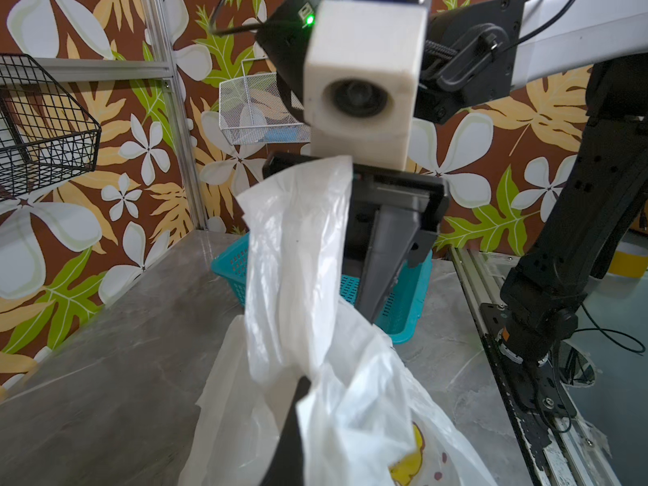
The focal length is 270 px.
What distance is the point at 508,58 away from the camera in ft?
0.582

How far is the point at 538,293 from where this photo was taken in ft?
1.259

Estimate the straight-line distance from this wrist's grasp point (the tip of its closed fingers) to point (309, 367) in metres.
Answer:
0.008

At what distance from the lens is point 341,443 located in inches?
2.62

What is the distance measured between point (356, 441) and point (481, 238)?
73.9 centimetres

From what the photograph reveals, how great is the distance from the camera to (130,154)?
1.893 feet

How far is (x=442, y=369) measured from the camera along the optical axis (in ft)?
1.455

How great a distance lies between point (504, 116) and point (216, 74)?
641 mm

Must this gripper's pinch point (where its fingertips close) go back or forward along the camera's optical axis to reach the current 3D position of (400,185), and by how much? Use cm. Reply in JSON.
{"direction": "forward", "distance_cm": 4.8}

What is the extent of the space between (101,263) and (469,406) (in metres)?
0.698

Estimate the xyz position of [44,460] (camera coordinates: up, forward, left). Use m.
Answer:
(-0.247, 0.317, 0.338)

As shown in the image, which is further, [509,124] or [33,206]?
[509,124]

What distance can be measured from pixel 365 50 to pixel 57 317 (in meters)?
0.645

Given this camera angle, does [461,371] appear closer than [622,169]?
No

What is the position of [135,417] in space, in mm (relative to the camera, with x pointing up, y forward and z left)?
(-222, 361, 257)

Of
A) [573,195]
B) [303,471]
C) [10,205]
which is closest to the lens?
[303,471]

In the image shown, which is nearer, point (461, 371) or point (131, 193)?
point (461, 371)

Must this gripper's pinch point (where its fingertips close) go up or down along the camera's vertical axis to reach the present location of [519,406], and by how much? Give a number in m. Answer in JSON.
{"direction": "down", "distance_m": 0.167}

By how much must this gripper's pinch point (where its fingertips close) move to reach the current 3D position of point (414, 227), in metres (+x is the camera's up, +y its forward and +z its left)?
(0.056, 0.033, -0.045)

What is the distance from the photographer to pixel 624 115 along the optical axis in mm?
282

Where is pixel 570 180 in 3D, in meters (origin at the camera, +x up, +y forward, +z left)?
(0.070, 0.337, -0.294)

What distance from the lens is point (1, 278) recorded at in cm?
38.3

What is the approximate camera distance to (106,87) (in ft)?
1.658

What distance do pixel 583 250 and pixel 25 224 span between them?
77.5cm

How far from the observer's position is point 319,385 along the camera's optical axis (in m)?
0.090

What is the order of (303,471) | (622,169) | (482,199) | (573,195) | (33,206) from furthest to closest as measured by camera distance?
(482,199), (33,206), (573,195), (622,169), (303,471)

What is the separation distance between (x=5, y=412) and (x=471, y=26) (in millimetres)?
660
